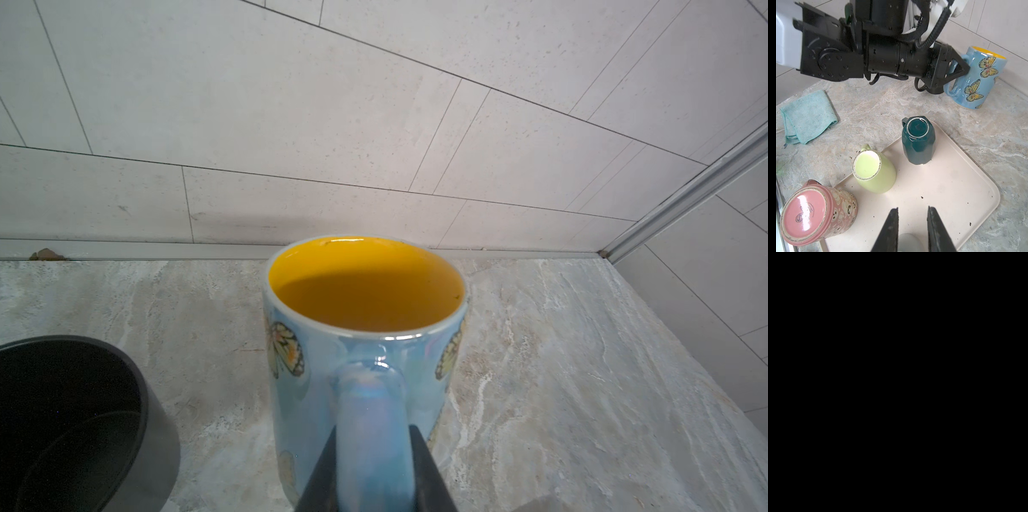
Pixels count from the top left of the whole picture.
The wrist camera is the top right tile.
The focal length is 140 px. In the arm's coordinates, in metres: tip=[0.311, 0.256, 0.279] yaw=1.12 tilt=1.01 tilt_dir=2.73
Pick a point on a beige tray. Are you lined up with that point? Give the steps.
Beige tray: pixel (947, 184)
Going straight down, the gripper lands at: (918, 224)
Offset right in the picture: about 0.073 m
Offset up in the picture: about 0.076 m
Picture right, in the arm's axes = (cos(yaw), sin(yaw)) = (cos(1.12), sin(1.12)) = (0.436, 0.900)
Picture up, in the arm's axes = (-sin(yaw), cos(yaw)) = (-0.900, 0.436)
Move = offset right * picture right + offset up * picture up = 0.073 * (0.436, 0.900) + 0.076 * (-0.900, 0.436) = (-0.037, 0.099) m
Target = tip + move = (0.311, 0.256) + (-0.037, 0.099) = (0.274, 0.355) m
Length of the move = sqrt((-0.037)^2 + 0.099^2) = 0.106 m
Lined up (within 0.02 m)? 0.106 >= 0.02, so no
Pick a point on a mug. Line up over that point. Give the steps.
Mug: pixel (980, 79)
Going straight down, the gripper lands at: (918, 224)
Offset right in the picture: about 0.139 m
Offset up in the picture: about 0.240 m
Picture right, in the arm's axes = (cos(yaw), sin(yaw)) = (cos(1.12), sin(1.12)) = (0.436, 0.900)
Picture up, in the arm's axes = (-sin(yaw), cos(yaw)) = (-0.900, 0.436)
Move = offset right * picture right + offset up * picture up = 0.139 * (0.436, 0.900) + 0.240 * (-0.900, 0.436) = (-0.155, 0.230) m
Target = tip + move = (0.311, 0.256) + (-0.155, 0.230) = (0.156, 0.486) m
Length of the move = sqrt((-0.155)^2 + 0.230^2) = 0.277 m
Lined up to begin with (within 0.02 m)? 0.277 >= 0.02, so no
